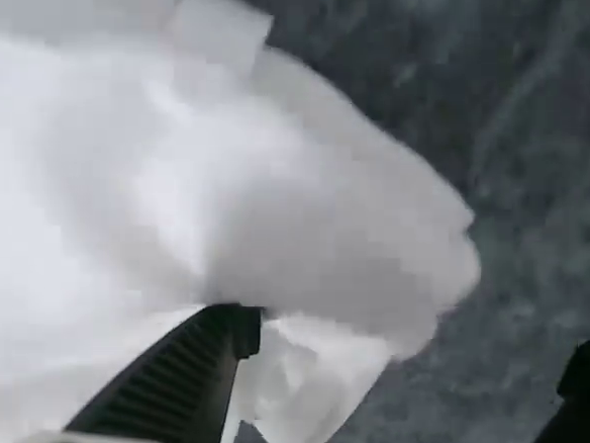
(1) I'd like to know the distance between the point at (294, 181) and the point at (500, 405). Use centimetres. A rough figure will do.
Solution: 12 centimetres.
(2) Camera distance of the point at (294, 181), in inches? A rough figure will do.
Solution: 4 inches.
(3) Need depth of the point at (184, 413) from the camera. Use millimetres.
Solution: 86 millimetres.
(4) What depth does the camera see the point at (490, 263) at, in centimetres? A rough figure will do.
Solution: 12 centimetres.
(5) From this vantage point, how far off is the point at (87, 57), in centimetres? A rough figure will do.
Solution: 10 centimetres.
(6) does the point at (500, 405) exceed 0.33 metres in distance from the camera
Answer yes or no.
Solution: No.
